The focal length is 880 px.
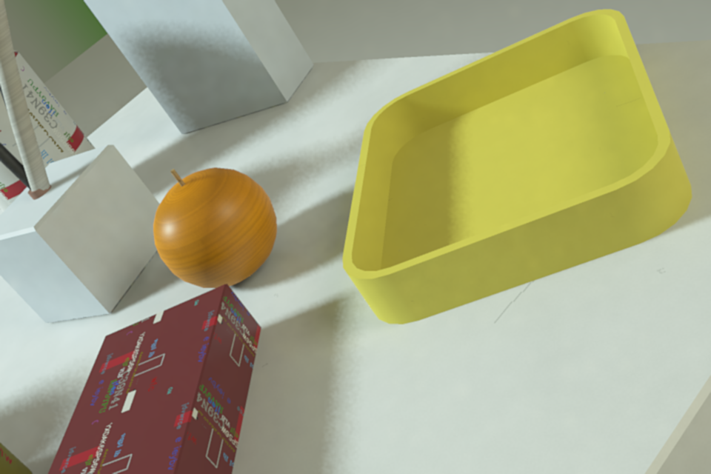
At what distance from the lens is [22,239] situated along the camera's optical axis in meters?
0.521

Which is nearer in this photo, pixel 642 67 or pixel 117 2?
pixel 642 67

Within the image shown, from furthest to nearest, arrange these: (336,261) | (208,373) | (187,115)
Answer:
(187,115)
(336,261)
(208,373)

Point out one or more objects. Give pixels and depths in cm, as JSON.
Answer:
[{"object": "tray", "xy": [510, 167], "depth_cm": 43.5}]

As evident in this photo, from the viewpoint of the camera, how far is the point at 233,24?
2.097 feet

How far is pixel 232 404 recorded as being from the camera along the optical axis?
0.389m

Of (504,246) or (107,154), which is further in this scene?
(107,154)

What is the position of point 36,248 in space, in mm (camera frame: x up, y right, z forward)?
(-7, -188, 522)

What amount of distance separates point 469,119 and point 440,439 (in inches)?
8.87

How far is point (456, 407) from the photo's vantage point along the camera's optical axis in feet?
1.086

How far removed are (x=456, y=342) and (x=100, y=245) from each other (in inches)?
10.78

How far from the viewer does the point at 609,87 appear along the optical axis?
447 millimetres

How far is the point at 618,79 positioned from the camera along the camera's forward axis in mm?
448

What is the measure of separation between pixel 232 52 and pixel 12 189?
0.625ft

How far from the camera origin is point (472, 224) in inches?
16.31

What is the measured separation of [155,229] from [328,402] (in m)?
0.158

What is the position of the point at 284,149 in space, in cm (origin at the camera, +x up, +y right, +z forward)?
(6.0, -4.9, 60.8)

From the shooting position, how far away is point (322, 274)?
1.491 feet
